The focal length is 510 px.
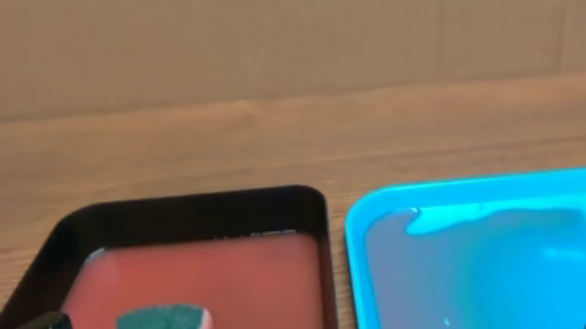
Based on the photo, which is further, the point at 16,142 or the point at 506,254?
the point at 16,142

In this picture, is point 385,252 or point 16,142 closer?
point 385,252

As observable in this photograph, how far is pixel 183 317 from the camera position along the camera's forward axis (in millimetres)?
289

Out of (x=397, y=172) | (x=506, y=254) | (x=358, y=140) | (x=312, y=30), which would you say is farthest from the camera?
(x=312, y=30)

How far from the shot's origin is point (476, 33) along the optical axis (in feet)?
1.93

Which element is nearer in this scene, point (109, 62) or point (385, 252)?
point (385, 252)

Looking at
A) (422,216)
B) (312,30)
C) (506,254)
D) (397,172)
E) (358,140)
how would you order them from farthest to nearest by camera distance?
(312,30)
(358,140)
(397,172)
(422,216)
(506,254)

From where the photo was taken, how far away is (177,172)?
49.5 cm

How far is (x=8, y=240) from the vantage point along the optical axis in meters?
0.43

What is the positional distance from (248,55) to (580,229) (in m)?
0.40

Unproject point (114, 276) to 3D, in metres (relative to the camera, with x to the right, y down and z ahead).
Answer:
(-0.124, 0.078, 0.367)

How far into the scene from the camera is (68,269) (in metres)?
0.36

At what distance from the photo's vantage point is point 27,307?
31.0 centimetres

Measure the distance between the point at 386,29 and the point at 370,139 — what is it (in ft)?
0.52

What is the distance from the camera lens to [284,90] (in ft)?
2.05

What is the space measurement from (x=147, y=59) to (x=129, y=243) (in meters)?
0.29

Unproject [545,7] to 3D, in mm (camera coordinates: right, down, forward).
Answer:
(293, -183, 570)

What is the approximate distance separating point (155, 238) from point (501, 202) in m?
0.27

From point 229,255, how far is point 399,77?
34.5cm

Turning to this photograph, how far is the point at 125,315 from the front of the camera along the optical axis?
29.4cm

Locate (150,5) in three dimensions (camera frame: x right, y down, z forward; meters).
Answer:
(-0.158, -0.177, 0.579)

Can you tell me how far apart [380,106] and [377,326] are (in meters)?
0.32

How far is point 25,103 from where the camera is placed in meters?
0.64
